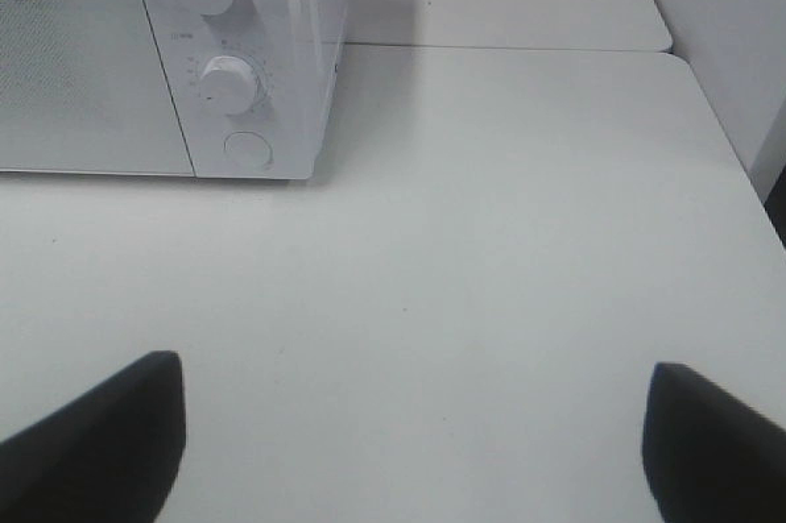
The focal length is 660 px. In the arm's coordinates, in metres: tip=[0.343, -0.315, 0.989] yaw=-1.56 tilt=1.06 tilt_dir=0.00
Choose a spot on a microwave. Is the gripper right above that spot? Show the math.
Microwave: pixel (160, 57)
Going straight down, the gripper lands: below the image
Gap right in the image ~ -0.168 m
Gap up in the image ~ 0.330 m
Image right, in the arm's axes = (cos(yaw), sin(yaw)) = (cos(-1.56), sin(-1.56)) = (0.011, -1.000)
Image up, in the arm's axes = (-sin(yaw), cos(yaw)) = (1.000, 0.011)
Move = gap right * image right + gap up * image up = -0.168 * (0.011, -1.000) + 0.330 * (1.000, 0.011) = (0.328, 0.172) m
Goal = tip + move = (0.343, -0.315) + (0.328, 0.172) = (0.671, -0.143) m
Distance to move = sqrt(0.328**2 + 0.172**2) = 0.370 m
Lined up (within 0.02 m)? 0.370 >= 0.02, so no
